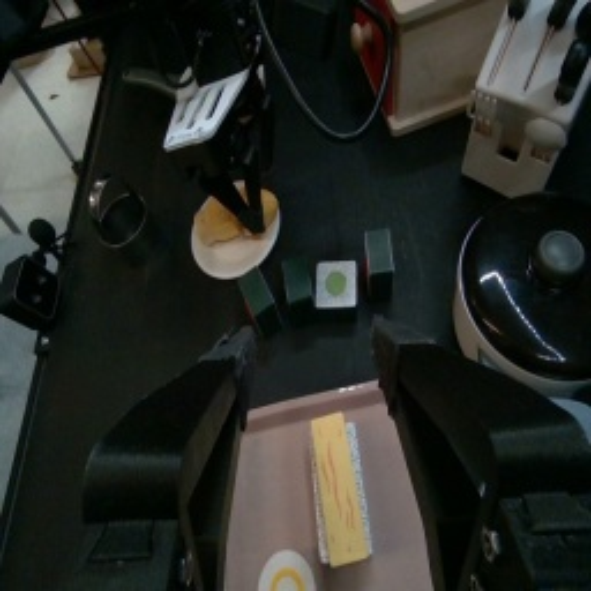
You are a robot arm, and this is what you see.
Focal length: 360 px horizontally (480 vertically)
How far away from the viewer does the dark pot at column 543, row 266 sit?
Measured from the camera, the dark pot at column 543, row 266 is 9.3 inches away.
In three-dimensional space, how far apart are point column 248, row 522 and the dark pot at column 543, row 266?
Between point column 248, row 522 and the dark pot at column 543, row 266, the distance is 9.9 inches.
Give me the depth of point column 262, row 552.
Looking through the camera, point column 262, row 552 is about 10.7 inches away.
Find the depth of the brown tray at column 266, row 497.
From the lens, the brown tray at column 266, row 497 is about 11.3 inches away.
